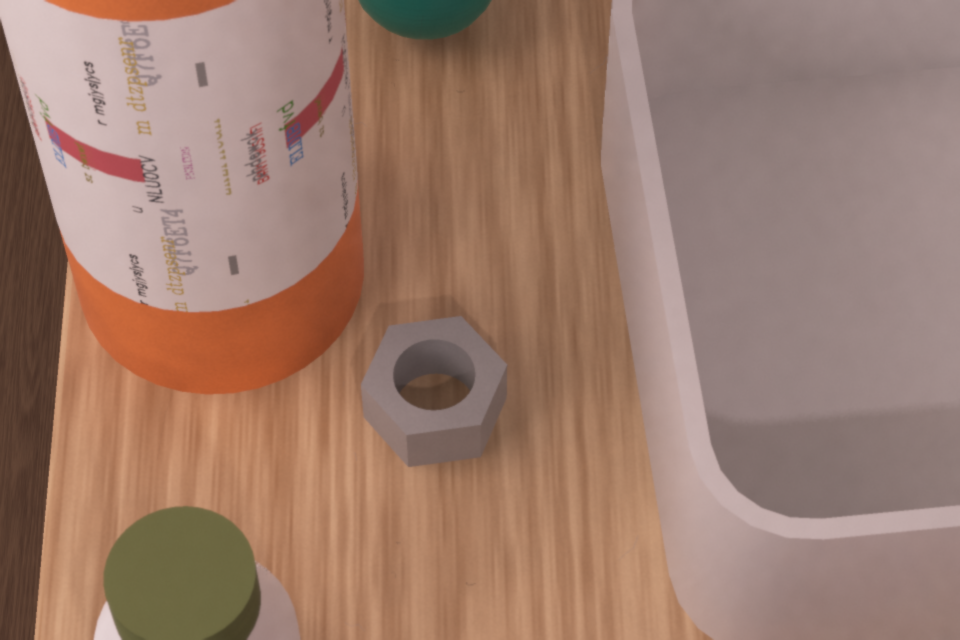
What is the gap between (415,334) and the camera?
58.0 centimetres

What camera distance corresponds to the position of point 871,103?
63.6cm

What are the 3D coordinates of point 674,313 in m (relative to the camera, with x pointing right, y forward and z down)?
(0.045, 0.527, -0.001)

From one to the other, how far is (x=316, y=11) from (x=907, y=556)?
6.95 inches

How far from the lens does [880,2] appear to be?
0.615 metres

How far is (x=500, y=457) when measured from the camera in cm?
58.1

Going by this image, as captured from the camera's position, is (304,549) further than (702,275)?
No

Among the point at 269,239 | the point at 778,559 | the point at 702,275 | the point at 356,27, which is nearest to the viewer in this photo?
the point at 778,559

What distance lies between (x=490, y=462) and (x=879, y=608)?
107 mm

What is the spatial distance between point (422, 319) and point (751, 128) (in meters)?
0.108

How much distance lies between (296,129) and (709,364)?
13.8 cm

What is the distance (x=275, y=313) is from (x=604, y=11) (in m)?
0.152

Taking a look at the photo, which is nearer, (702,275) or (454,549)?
(454,549)

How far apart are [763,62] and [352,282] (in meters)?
0.132

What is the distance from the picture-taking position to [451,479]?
0.578m

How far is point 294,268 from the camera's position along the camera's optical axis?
556mm

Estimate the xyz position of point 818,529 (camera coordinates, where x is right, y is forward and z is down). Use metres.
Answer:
(0.073, 0.498, 0.045)

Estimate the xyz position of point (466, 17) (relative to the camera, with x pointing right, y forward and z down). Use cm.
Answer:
(-0.4, 63.2, -8.3)

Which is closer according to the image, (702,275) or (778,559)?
(778,559)

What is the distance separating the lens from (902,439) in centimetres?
58.0

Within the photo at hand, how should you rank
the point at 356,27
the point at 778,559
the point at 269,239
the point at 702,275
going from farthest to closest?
1. the point at 356,27
2. the point at 702,275
3. the point at 269,239
4. the point at 778,559

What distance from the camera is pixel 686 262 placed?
1.996 ft

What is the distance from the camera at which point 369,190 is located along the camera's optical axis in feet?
2.049
